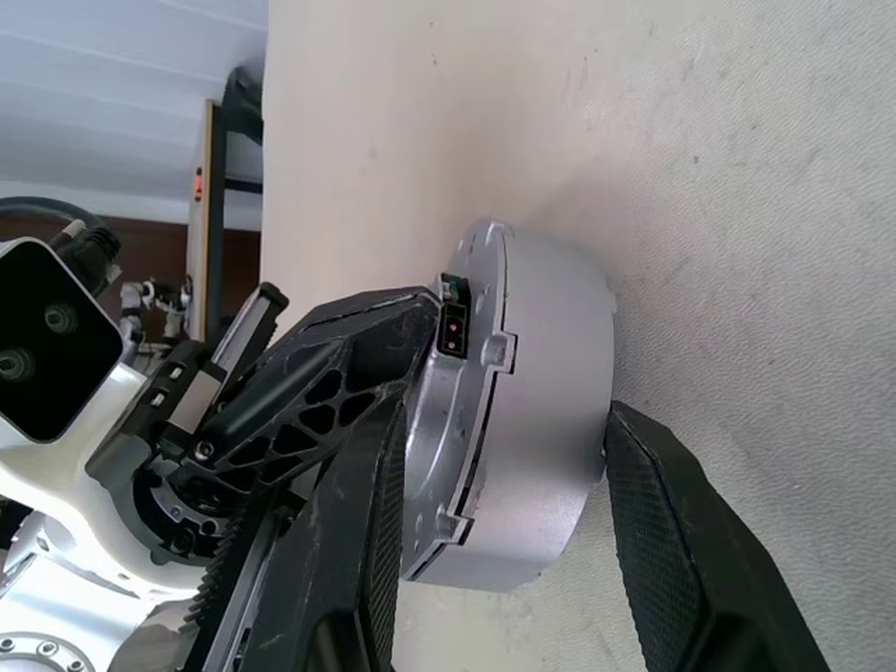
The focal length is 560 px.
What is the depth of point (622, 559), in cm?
8.4
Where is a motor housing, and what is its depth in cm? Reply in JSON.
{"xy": [539, 406], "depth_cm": 9.8}
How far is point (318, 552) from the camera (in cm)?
6.5
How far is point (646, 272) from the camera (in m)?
0.12
